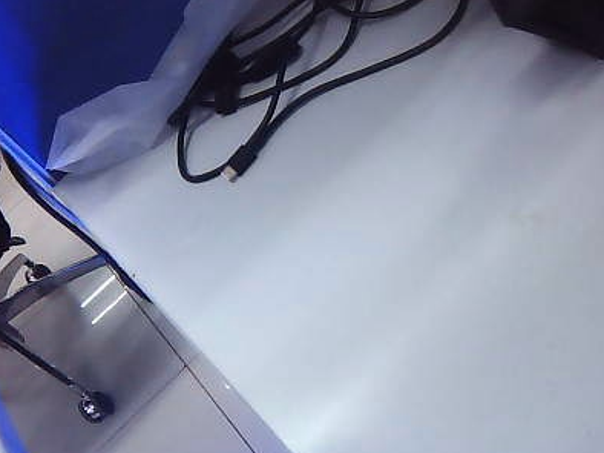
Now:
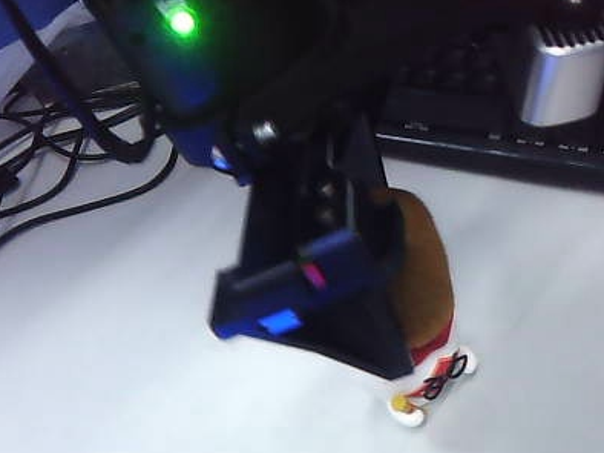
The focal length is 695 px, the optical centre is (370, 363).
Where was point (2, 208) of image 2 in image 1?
[286, 78]
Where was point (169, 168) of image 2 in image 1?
[457, 17]
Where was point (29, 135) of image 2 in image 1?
[310, 0]
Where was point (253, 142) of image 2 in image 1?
moved
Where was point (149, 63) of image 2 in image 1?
moved
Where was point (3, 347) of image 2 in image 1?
[291, 221]
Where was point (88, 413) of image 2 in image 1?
[377, 289]
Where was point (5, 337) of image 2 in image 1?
[293, 210]
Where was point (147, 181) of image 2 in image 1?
[435, 35]
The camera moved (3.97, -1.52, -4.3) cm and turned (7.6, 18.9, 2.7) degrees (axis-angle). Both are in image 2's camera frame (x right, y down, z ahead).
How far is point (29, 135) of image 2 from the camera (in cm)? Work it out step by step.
Same point in image 1: (310, 0)
Lens distortion: small
Corrected for the turn = (310, 0) rotated by (-7.6, -18.9, -2.7) degrees = (58, 93)
Shift in y = 93 − 135 = -42 px
Pixels from centre = 93 − 363 = -270 px
Depth = (focal length × move down − pixels from centre × move ahead) / shift = (695 × (-1.52) − (-270) × (-4.3)) / (-42) = (-1056.4 − 1161) / (-42) = -2217.4 / (-42) = 52.8 cm
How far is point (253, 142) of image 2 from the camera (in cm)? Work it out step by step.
Same point in image 1: it moved, so can't triangulate
Estimated depth ≈ 19.2 cm
